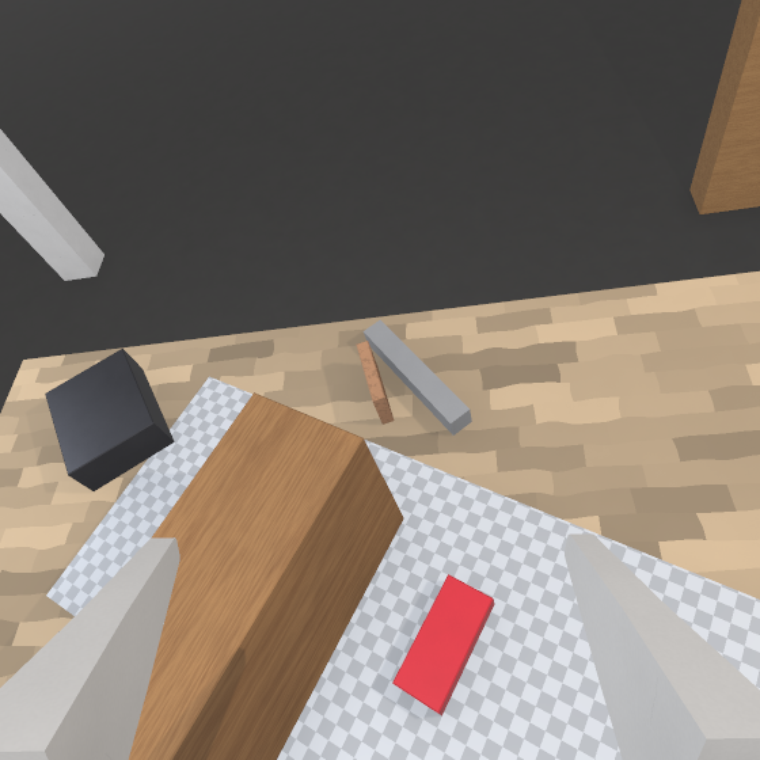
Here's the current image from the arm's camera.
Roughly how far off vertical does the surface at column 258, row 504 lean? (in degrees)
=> 90
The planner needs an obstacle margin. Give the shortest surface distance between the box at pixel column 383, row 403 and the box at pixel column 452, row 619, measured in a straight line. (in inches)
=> 5.1
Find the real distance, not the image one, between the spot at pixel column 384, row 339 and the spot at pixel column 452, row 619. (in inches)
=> 8.7
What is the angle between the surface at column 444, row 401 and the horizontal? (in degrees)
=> 0
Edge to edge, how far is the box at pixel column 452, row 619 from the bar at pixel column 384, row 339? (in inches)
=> 4.2
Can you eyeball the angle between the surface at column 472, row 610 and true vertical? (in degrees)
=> 90
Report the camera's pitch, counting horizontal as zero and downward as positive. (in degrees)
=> 55
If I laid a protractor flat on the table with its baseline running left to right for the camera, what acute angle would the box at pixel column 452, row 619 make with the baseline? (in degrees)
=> 59
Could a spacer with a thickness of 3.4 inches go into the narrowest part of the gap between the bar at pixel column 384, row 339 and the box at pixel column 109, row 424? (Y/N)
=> Y
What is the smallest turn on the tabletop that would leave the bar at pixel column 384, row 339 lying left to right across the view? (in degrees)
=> 55
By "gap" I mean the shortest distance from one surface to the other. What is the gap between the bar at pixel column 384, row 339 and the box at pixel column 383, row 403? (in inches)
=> 0.3
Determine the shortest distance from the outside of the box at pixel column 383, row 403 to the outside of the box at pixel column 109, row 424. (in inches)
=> 6.7
